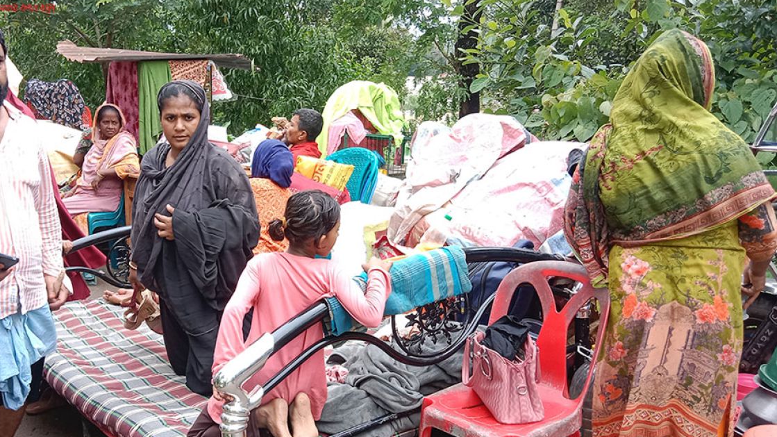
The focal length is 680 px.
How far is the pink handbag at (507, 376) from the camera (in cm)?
234.0
